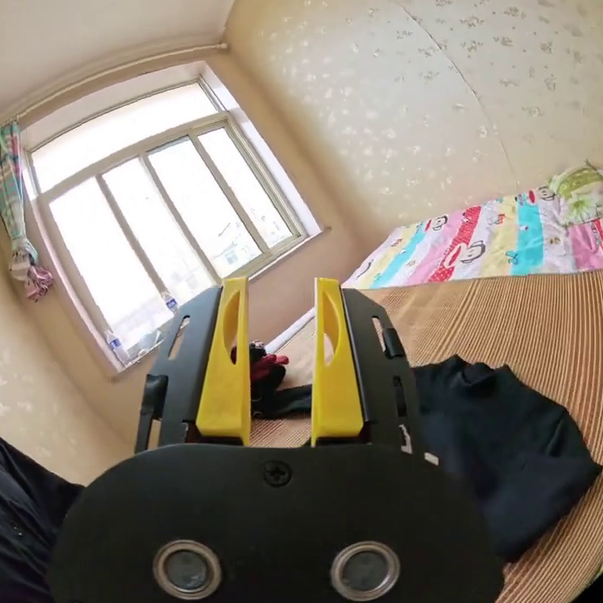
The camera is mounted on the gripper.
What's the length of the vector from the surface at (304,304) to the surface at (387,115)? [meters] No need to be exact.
1.8m.
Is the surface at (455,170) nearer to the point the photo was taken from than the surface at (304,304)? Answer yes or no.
Yes.
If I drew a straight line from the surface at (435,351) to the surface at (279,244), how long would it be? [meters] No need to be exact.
2.0m.
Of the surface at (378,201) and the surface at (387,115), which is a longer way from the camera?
The surface at (378,201).
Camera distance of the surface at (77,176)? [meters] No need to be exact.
1.5m.
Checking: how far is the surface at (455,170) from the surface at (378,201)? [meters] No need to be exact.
0.8m.
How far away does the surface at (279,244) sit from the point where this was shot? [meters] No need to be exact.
2.5m.
